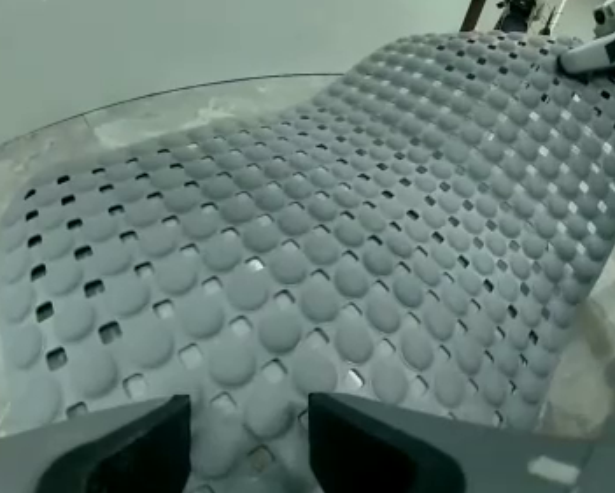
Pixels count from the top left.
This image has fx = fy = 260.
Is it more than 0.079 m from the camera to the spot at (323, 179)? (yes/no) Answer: Yes
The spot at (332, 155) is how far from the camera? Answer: About 0.194 m
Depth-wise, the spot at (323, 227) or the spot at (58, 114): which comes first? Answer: The spot at (323, 227)
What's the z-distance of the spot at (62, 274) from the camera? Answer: About 0.094 m
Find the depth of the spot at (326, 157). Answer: About 0.190 m
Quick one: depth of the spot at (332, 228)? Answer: About 0.151 m
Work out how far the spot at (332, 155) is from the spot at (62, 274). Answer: About 0.188 m
